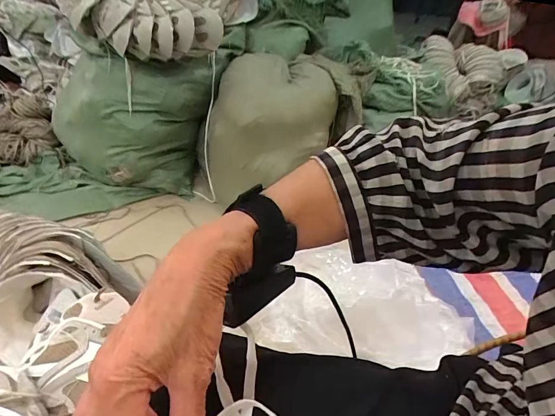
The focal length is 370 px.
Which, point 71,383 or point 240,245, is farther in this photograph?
point 71,383

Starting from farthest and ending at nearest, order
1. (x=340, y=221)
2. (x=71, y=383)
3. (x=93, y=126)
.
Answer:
(x=93, y=126), (x=71, y=383), (x=340, y=221)

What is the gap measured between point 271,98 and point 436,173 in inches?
32.85

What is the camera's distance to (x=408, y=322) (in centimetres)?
78.4

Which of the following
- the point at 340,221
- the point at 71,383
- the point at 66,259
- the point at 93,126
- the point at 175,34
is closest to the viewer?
the point at 340,221

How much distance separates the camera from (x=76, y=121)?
1293 millimetres

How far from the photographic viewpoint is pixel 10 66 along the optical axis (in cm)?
210.5

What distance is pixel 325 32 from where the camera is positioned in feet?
4.934

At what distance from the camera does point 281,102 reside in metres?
1.086

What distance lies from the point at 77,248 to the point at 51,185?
2.747ft

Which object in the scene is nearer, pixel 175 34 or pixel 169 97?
pixel 175 34

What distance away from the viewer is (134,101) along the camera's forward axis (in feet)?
3.843

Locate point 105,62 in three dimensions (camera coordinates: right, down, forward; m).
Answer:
(-0.570, -0.483, 1.217)

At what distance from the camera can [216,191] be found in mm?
1250

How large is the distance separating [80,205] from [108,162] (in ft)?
0.707

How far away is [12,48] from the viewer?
227.8cm

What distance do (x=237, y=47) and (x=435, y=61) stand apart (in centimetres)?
86.9

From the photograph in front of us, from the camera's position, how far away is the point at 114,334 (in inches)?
8.30

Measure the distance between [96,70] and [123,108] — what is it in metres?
0.190

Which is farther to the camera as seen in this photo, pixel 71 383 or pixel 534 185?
pixel 71 383

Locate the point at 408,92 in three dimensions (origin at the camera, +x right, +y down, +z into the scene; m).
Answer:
(0.414, -0.366, 1.162)

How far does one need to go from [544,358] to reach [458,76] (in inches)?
65.30

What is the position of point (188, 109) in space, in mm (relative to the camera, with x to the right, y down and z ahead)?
(-294, -325, 1206)
